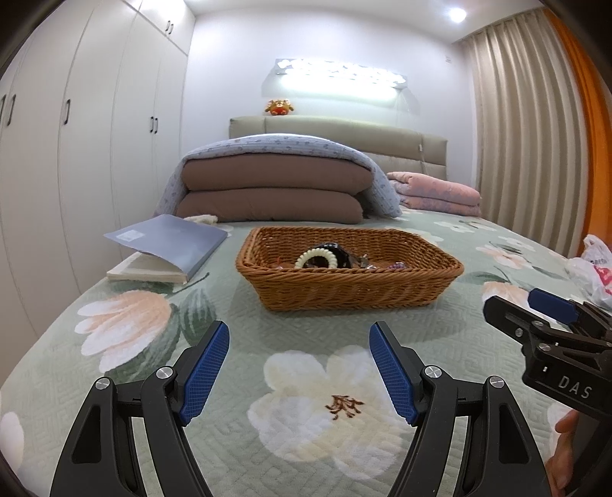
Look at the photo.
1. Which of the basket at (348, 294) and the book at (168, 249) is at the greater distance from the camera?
the book
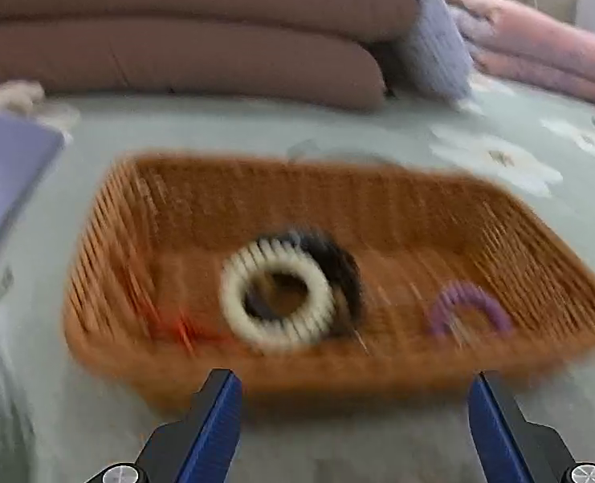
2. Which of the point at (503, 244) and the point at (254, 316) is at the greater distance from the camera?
the point at (503, 244)
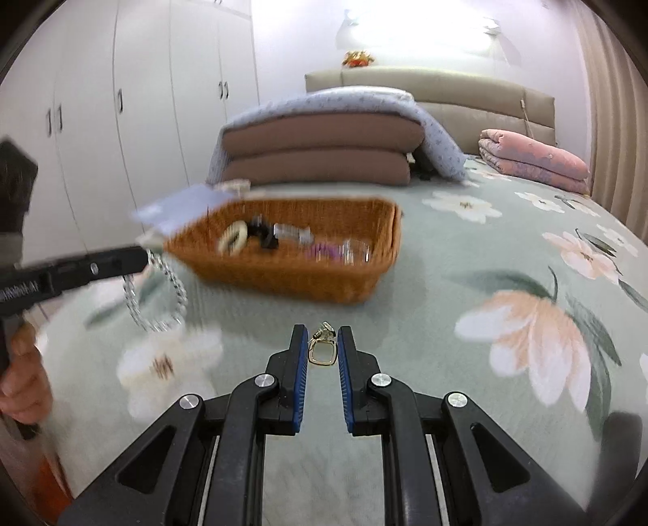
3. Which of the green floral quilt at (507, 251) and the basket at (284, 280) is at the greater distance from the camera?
the green floral quilt
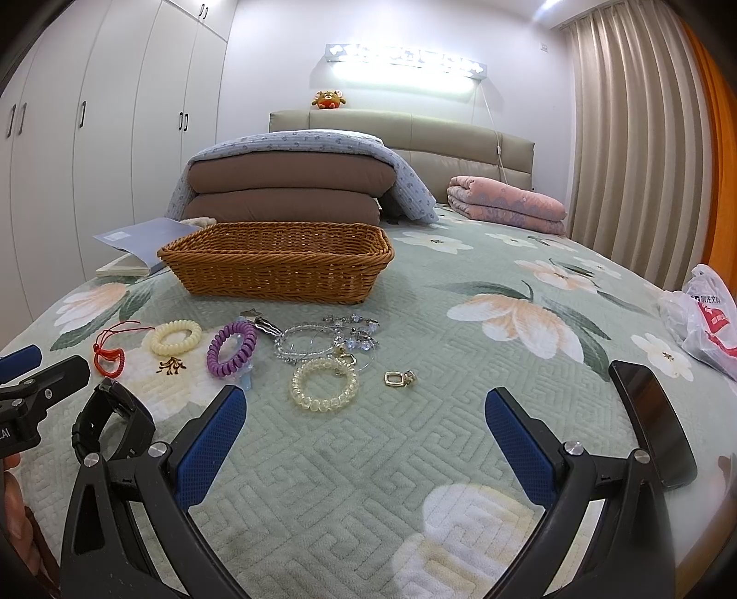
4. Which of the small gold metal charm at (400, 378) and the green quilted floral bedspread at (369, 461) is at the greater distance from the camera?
the small gold metal charm
